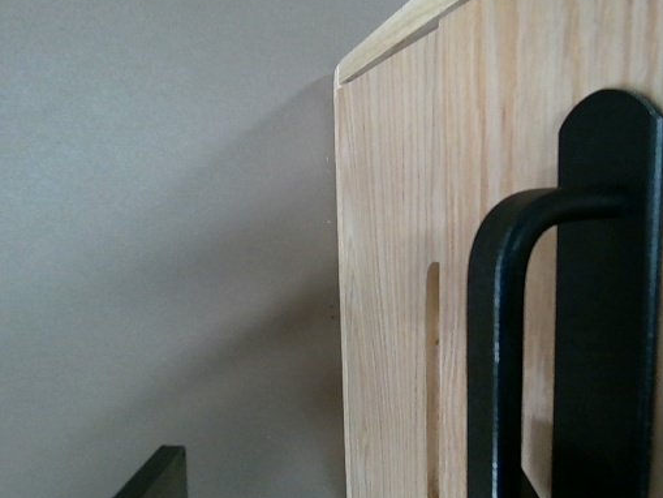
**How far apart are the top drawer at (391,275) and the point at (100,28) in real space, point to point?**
About 21.2 centimeters.

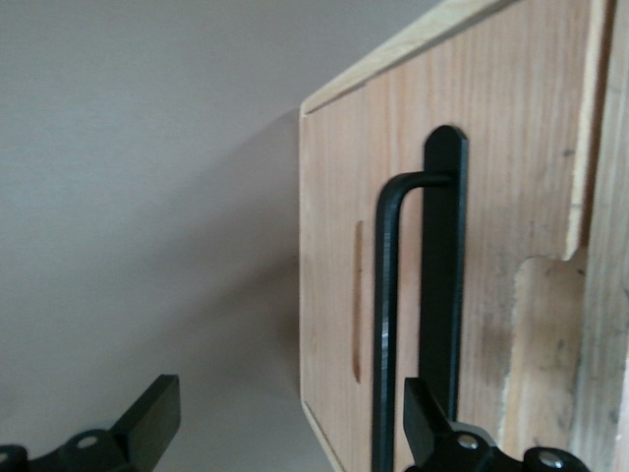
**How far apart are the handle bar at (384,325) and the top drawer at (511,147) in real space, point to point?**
About 8.9 centimeters.

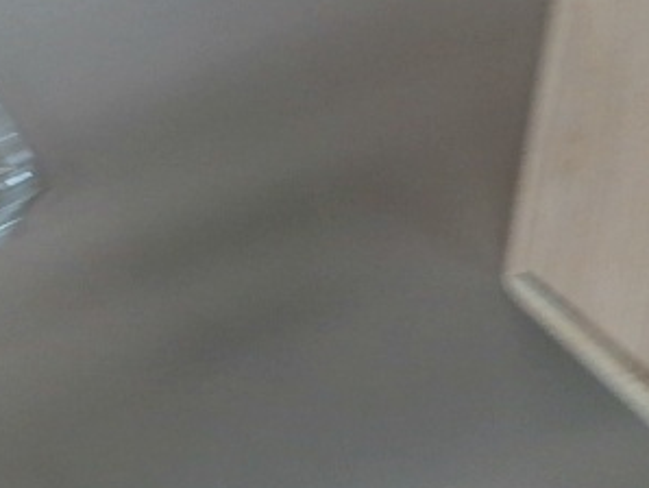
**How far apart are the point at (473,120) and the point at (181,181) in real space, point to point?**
About 17.4 centimeters.

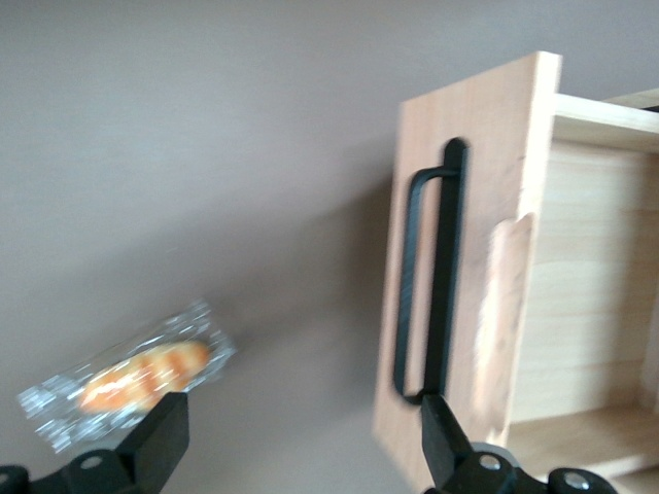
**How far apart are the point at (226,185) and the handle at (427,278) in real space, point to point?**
About 27.6 centimeters.

